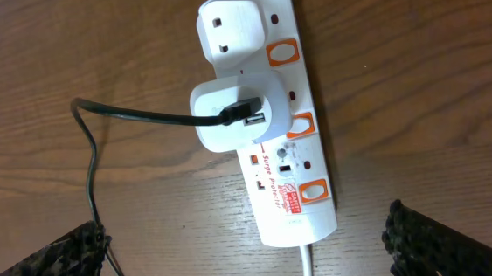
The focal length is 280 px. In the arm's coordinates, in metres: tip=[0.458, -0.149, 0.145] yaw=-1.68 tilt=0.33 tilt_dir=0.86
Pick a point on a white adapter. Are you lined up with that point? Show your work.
White adapter: at (246, 24)
Spot straight below the gripper: (280, 140)
Error right in the image ≈ -0.026 m
Error up in the image ≈ 0.083 m
Image right, in the arm's axes = (cos(yaw), sin(yaw)) = (cos(-1.68), sin(-1.68)) = (-0.109, -0.994)
Image up, in the arm's axes = (-sin(yaw), cos(yaw)) = (0.994, -0.109)
Move = error right × image right + error up × image up = -0.026 × (-0.109, -0.994) + 0.083 × (0.994, -0.109) = (0.085, 0.017) m
New position = tip + move = (0.458, -0.149) + (0.085, 0.017) = (0.543, -0.132) m
Distance to move = √(0.085² + 0.017²) = 0.087 m
Lined up (within 0.02 m)? 0.087 ≥ 0.02, so no
